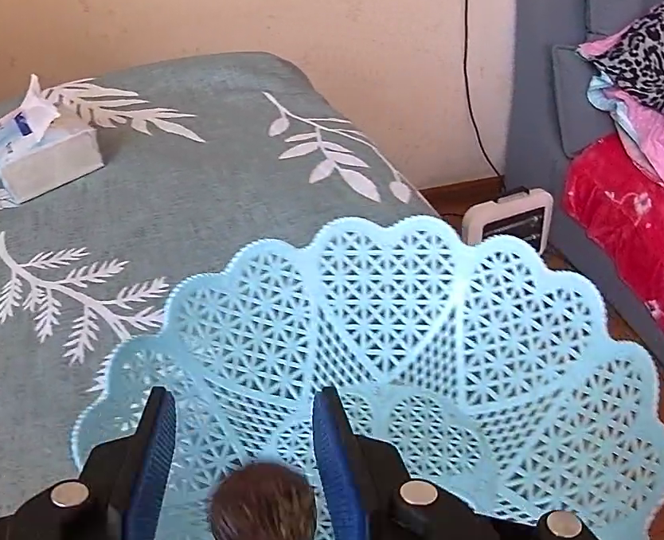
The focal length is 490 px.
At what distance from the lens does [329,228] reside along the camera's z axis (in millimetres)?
237

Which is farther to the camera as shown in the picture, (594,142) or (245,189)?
(594,142)

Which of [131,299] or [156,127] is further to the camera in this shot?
[156,127]

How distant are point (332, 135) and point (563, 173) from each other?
1197mm

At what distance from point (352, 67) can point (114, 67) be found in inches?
25.16

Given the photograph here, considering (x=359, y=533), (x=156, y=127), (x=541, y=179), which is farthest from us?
(x=541, y=179)

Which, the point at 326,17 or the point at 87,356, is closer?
the point at 87,356

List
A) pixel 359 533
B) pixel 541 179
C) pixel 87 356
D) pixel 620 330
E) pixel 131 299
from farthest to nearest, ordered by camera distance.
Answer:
pixel 541 179, pixel 620 330, pixel 131 299, pixel 87 356, pixel 359 533

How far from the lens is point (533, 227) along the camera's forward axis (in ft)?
4.38

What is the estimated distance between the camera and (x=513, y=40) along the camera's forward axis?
1.38m

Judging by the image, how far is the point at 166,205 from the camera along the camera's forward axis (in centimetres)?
35.9

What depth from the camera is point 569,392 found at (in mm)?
182

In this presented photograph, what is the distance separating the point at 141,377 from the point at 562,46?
1.49m

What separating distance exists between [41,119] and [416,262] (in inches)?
14.05

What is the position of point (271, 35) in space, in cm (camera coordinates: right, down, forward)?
(-13.5, -60.7, 116.2)

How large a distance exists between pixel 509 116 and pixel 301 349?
155.1cm

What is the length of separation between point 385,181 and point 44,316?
25.8 cm

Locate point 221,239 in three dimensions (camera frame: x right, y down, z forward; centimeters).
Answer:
(-7.4, -2.1, 32.7)

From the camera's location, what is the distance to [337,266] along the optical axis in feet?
0.79

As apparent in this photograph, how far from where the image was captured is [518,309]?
210 mm

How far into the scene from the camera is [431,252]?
0.758 feet

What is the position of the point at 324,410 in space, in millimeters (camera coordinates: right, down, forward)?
(-1, 32, 111)

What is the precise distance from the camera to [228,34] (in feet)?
3.68
